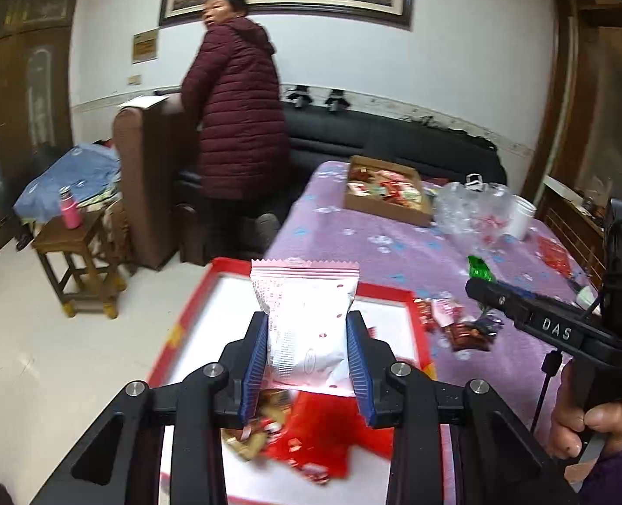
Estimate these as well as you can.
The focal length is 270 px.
Say the depth of the spot at (294, 121). Roughly is fine. 150 cm.
Say the depth of the spot at (214, 307). Roughly is fine. 30 cm.
Say the depth of the spot at (422, 238). Roughly is fine. 52 cm.
Say the depth of the spot at (417, 76). Roughly is fine. 143 cm.
Say the depth of the spot at (222, 94). Roughly is fine. 82 cm.
Say the depth of the spot at (99, 199). Roughly is fine. 116 cm.
please estimate depth for the spot at (256, 30)
Roughly is fine. 76 cm.
Estimate, in the real 3D scene, the distance from the spot at (99, 199) to the spot at (222, 94). Roughly is fine. 99 cm.
